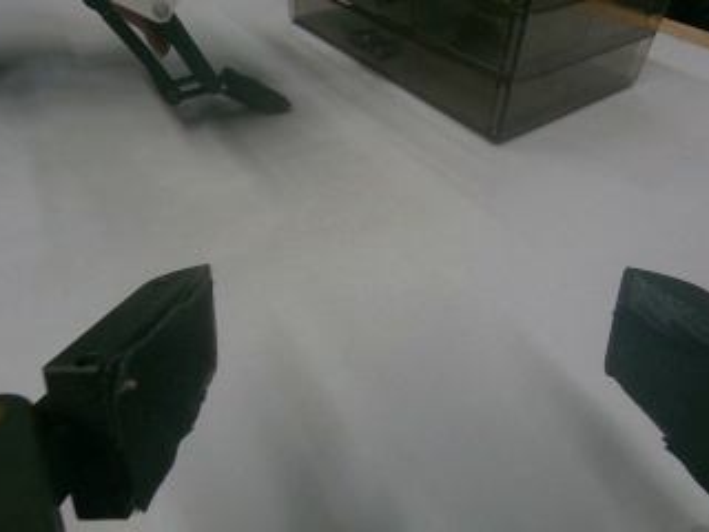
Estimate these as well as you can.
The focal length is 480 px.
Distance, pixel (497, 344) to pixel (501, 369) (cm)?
1.0 cm
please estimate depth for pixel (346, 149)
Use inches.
10.4 in
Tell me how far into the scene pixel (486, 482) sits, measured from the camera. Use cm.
14.2 cm
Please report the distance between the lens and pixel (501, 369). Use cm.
16.8 cm
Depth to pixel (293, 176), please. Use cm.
24.8 cm
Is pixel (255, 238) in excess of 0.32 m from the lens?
no
